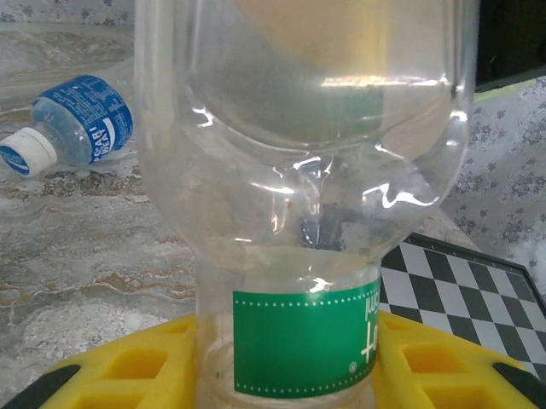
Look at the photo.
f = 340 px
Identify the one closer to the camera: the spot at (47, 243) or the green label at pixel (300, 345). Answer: The green label at pixel (300, 345) is closer.
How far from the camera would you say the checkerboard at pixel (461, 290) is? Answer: About 38.5 centimetres.
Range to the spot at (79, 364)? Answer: Depth: 6.4 centimetres.
